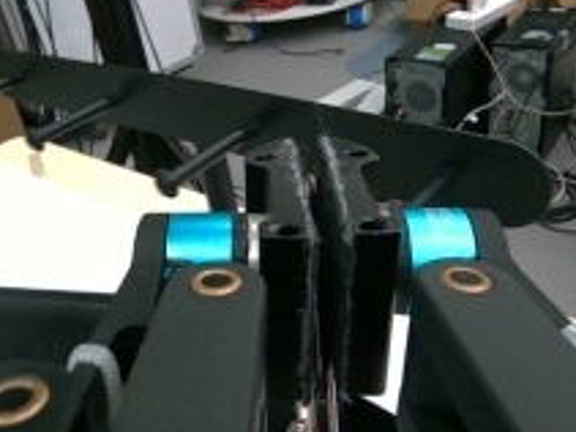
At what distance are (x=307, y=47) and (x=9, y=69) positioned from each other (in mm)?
2626

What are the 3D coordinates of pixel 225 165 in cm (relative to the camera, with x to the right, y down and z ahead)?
(-2.5, -2.0, 22.9)

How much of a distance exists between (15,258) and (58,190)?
0.341 feet

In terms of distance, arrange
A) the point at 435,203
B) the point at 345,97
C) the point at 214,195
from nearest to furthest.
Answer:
1. the point at 435,203
2. the point at 214,195
3. the point at 345,97

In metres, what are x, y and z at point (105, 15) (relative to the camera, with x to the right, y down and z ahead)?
(-0.414, -0.454, 1.323)

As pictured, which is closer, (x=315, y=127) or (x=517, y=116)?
(x=315, y=127)

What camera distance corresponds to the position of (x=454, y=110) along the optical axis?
1.506m

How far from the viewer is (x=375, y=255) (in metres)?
0.085

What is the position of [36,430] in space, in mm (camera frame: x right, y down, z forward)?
(-23, 19, 52)

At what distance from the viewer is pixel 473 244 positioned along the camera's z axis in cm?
8.9

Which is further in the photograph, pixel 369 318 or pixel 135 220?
pixel 135 220

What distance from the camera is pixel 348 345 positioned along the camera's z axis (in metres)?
0.088

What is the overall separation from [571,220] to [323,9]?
1.771m

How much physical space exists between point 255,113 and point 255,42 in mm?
2868

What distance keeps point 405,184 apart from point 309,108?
38 millimetres

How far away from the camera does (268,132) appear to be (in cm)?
18.9

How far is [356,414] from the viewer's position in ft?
0.944

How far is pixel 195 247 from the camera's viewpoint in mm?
89

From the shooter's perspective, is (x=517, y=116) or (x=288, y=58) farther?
(x=288, y=58)

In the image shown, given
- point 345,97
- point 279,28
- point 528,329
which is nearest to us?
point 528,329

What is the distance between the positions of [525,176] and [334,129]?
5.5 cm

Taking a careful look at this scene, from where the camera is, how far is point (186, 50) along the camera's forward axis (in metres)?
2.356

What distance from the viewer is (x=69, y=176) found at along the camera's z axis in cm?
60.1
